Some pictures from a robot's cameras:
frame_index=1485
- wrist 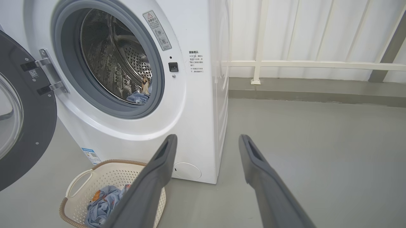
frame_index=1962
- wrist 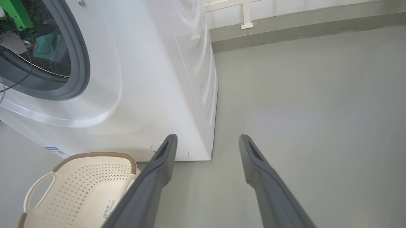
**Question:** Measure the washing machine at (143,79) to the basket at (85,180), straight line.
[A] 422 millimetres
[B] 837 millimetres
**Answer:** A

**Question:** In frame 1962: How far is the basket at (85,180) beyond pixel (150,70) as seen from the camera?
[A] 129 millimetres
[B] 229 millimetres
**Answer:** B

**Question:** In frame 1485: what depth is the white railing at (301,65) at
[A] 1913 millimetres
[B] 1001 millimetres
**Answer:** B

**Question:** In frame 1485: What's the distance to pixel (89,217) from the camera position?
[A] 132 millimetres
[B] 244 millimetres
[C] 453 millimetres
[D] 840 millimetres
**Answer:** C

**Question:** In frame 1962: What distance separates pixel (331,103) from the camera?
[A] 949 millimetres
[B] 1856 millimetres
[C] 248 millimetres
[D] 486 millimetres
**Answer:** D

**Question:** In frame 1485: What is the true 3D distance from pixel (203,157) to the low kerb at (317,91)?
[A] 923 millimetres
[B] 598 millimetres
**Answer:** A

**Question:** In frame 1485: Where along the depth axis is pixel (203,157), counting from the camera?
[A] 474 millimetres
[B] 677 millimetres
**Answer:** A

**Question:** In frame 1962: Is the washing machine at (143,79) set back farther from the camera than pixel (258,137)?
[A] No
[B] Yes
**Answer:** A

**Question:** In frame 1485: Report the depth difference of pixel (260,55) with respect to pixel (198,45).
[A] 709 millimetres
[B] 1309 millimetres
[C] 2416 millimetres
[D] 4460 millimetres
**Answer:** A

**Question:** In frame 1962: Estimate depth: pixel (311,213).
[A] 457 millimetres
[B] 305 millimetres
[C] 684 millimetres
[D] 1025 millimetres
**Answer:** B

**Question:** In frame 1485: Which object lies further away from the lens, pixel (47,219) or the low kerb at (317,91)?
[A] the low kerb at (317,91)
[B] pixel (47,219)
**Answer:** A

